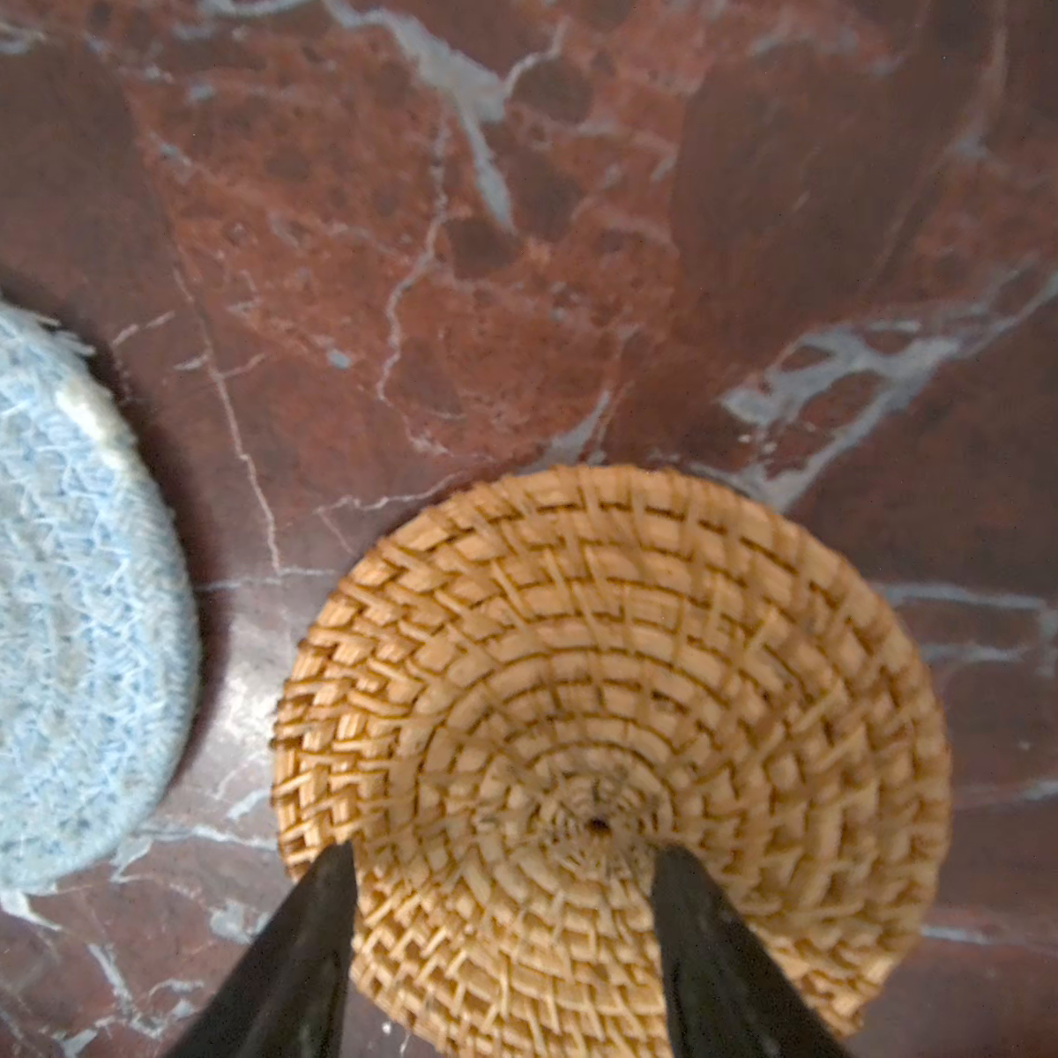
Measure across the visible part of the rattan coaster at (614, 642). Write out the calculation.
Real span ≈ 10.3 cm
Opposite edges: (272, 761), (950, 761)
Apparent span = 950 - 272 = 678 px
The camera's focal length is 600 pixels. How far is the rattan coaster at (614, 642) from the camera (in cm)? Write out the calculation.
Depth = focal length × real span / apparent span = 600 × 10.3 / 678 = 9.1 cm
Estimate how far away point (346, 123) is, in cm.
8.3
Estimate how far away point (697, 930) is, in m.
0.074
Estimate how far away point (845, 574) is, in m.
0.083
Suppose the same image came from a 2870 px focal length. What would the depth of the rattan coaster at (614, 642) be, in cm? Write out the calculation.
Depth = focal length × real span / apparent span = 2870 × 10.3 / 678 = 43.6 cm
